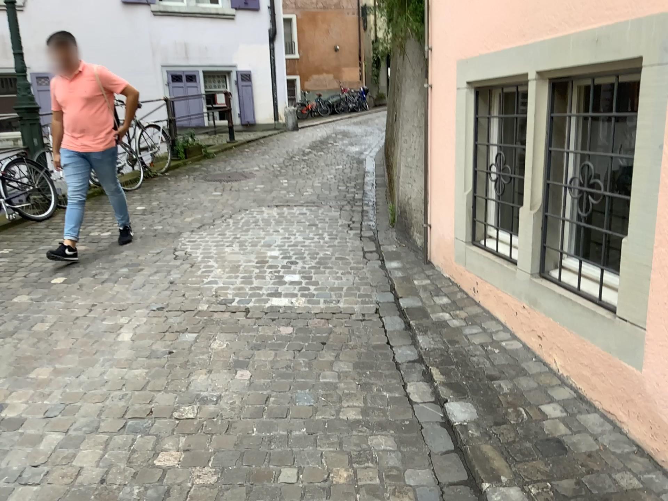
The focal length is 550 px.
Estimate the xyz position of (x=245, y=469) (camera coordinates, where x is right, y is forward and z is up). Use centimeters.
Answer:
(-30, 202, -80)

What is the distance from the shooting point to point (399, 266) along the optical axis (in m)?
3.73

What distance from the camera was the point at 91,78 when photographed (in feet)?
13.4

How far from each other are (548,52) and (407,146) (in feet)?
6.51

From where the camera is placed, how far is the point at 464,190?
3.26 m

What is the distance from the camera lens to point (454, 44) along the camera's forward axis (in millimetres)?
3084

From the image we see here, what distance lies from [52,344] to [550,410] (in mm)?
2466

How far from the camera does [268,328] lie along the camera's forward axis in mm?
3033

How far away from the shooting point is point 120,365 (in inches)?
107

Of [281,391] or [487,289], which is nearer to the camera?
[281,391]

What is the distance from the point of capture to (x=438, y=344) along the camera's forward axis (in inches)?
108

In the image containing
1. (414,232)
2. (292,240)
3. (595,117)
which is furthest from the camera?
(292,240)

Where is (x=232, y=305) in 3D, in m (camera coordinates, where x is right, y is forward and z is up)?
(-0.58, 3.33, -0.33)

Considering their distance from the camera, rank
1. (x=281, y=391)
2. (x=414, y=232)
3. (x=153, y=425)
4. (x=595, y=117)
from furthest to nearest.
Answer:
(x=414, y=232) → (x=281, y=391) → (x=153, y=425) → (x=595, y=117)

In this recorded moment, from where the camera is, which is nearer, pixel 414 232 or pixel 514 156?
pixel 514 156

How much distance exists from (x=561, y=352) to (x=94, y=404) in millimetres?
2045

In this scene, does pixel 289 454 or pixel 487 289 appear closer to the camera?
pixel 289 454

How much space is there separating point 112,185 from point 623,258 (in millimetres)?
3884

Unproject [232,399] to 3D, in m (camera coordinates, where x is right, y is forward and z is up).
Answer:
(-0.42, 2.43, -0.65)

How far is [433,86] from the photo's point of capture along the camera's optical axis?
3412 mm

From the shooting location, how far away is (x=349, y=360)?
8.87 ft

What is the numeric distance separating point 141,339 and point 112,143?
80.3 inches

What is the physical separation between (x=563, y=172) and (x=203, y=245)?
9.22 ft
